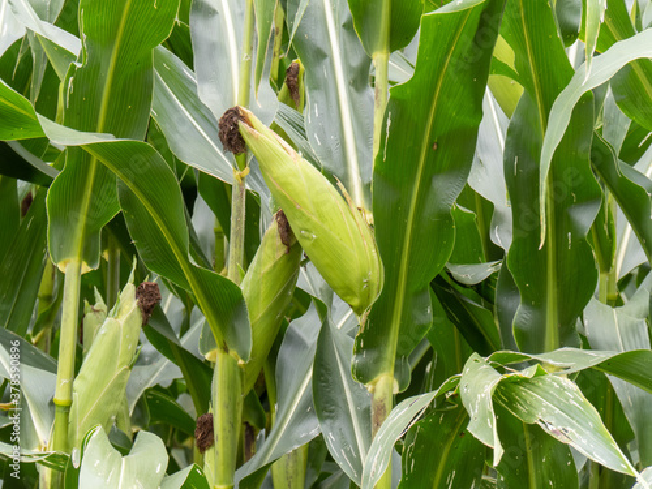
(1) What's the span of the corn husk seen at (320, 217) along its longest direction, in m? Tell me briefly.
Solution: 0.230 m.
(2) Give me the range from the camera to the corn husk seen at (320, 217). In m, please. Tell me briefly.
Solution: About 1.035 m from the camera.
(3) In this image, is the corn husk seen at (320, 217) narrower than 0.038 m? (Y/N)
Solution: N
